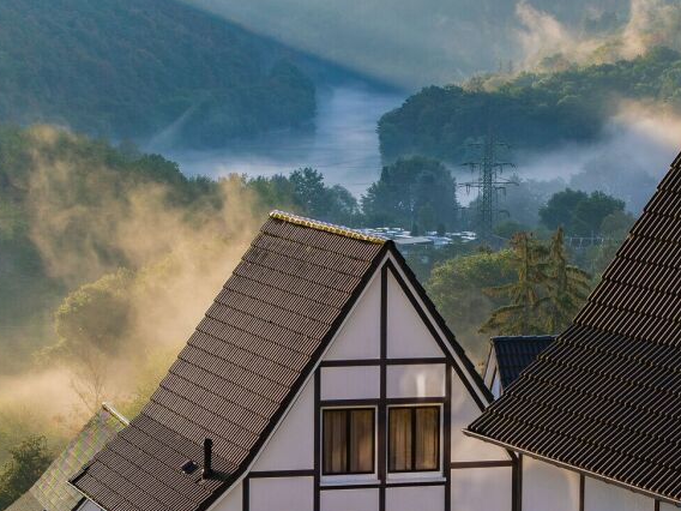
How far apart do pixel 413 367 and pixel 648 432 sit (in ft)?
25.9

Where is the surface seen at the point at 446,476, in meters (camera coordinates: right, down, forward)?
(1.53, 3.18, 27.11)

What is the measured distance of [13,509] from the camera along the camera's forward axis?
47995 mm

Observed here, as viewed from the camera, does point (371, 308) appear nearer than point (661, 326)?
No

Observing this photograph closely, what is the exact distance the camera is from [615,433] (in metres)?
19.4

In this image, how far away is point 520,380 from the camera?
21349 mm

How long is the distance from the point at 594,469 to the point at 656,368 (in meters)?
1.49

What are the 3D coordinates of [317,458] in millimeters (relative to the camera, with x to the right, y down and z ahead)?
(-328, 2843, 26433)

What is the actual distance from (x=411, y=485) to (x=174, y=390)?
14.5 ft

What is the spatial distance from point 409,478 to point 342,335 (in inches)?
93.2

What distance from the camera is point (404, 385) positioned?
26.7m

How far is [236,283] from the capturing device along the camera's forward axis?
1162 inches

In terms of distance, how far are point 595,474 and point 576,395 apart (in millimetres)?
1627

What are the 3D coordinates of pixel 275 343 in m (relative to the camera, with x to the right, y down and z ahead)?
(-0.94, 1.27, 27.23)

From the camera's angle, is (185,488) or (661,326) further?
(185,488)

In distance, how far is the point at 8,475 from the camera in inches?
2783

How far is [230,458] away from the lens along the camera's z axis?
2617 centimetres

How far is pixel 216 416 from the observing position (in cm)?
2745

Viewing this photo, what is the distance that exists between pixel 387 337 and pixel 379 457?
1.73m

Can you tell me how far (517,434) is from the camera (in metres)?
20.6
